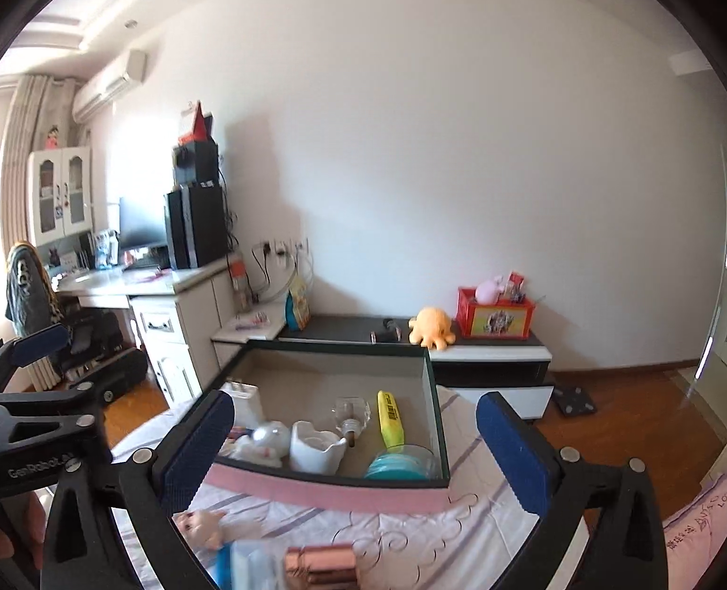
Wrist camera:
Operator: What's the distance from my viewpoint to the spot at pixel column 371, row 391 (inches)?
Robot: 15.7
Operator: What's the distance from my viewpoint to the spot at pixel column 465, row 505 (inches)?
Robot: 8.4
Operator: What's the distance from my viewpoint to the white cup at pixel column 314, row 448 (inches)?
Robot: 9.3
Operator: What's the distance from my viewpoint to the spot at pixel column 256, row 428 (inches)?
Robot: 10.7
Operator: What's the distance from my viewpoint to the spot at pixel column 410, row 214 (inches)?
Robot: 50.3
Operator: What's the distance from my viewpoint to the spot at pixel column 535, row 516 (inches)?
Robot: 7.1
